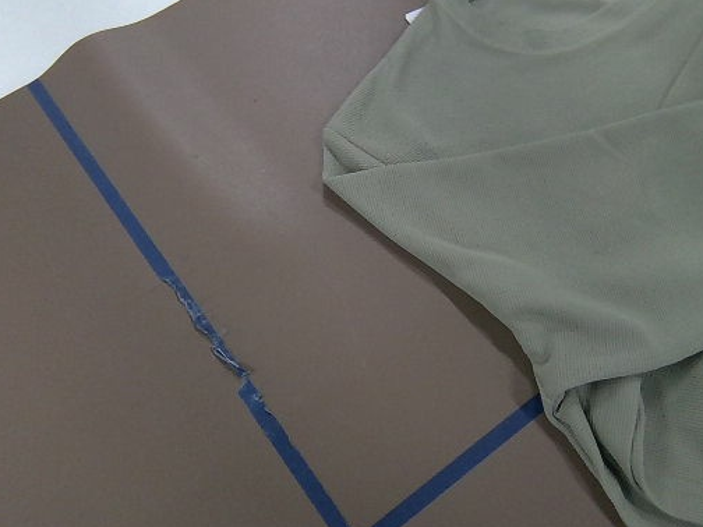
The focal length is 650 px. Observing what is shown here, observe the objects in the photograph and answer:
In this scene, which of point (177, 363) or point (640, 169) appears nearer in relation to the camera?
point (177, 363)

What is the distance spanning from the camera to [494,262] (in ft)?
1.331

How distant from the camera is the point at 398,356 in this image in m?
0.388

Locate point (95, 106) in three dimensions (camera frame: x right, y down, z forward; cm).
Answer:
(-18.4, -11.3, 47.6)

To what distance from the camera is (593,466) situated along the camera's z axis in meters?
0.350

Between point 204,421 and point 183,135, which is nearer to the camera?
point 204,421

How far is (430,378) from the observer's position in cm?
38.2

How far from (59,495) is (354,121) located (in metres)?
0.299

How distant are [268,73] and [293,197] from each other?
107 millimetres

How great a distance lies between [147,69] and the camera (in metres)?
0.488

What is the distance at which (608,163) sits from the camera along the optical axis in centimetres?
43.5

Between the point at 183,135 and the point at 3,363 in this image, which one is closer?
the point at 3,363

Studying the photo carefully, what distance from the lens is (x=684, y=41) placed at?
18.77 inches

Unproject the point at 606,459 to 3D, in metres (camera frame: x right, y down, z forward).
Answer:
(0.142, 0.109, 0.354)

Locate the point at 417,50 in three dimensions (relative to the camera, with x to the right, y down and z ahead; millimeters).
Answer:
(49, -156, 483)

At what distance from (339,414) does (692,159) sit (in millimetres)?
289

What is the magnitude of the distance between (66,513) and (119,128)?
25.8 centimetres

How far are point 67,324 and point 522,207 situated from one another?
299 mm

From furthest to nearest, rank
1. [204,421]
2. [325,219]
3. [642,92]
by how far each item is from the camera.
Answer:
[642,92]
[325,219]
[204,421]

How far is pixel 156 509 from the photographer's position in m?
0.358

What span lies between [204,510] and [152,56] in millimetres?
329

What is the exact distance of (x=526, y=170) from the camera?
1.435 ft

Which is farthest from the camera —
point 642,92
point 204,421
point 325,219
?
point 642,92
